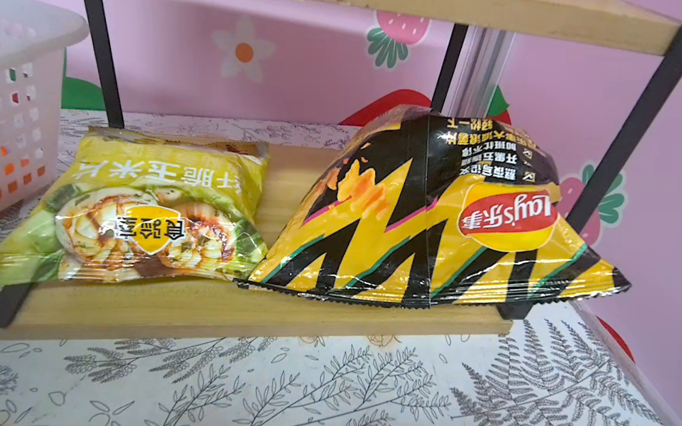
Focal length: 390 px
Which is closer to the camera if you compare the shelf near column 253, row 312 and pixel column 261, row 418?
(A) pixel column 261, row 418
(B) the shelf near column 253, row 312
A
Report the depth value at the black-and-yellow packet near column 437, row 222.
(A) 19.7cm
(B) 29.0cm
A
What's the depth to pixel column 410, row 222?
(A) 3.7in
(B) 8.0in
B
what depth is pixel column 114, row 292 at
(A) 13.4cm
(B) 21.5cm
B
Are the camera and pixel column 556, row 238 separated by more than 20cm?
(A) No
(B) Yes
A
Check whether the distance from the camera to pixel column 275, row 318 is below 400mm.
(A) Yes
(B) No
A
